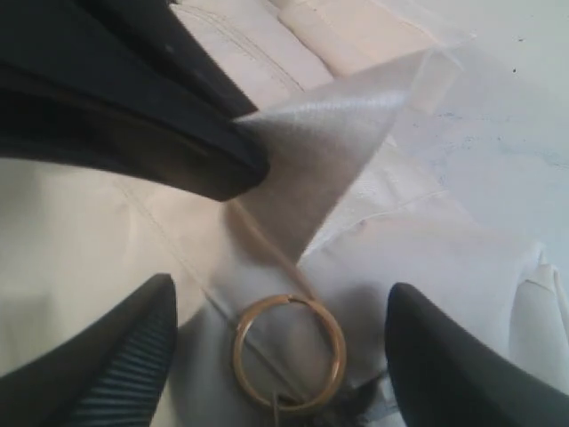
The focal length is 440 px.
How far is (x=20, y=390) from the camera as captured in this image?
0.214ft

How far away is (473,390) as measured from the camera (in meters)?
0.07

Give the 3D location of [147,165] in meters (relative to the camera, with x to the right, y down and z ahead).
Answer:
(-0.027, -0.006, 0.088)

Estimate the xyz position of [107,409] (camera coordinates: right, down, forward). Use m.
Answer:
(-0.030, 0.037, 0.076)

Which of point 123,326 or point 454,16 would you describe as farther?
point 454,16

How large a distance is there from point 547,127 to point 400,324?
0.21m

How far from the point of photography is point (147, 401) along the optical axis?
0.10m

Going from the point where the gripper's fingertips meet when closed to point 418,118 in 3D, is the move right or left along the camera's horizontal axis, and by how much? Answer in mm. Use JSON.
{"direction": "right", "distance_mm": 83}

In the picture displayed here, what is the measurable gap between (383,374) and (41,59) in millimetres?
109

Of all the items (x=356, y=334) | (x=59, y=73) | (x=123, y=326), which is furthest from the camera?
(x=356, y=334)

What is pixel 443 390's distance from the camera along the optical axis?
0.08 m

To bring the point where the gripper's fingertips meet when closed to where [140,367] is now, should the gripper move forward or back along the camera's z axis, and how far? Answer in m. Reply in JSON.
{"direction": "back", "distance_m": 0.027}

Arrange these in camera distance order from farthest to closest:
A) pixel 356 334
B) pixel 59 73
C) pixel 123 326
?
pixel 356 334, pixel 123 326, pixel 59 73

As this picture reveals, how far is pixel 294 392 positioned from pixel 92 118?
0.09 m

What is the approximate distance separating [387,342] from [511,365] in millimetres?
39

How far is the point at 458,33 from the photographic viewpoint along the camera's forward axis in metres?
0.29

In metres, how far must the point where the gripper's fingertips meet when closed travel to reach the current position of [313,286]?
0.01

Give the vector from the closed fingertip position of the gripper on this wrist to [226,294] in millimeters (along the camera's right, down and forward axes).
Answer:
(-17, -2, 10)

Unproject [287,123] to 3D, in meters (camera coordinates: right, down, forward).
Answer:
(0.001, -0.015, 0.094)

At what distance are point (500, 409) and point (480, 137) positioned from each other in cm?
22.3

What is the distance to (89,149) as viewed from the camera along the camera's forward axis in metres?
0.08

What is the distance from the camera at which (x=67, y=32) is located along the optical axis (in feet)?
0.21

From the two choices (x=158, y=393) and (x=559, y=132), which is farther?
(x=559, y=132)

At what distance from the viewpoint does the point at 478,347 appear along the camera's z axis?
0.09m

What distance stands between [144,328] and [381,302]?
7.1 centimetres

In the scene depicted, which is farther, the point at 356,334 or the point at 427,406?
the point at 356,334

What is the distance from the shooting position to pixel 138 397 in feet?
0.30
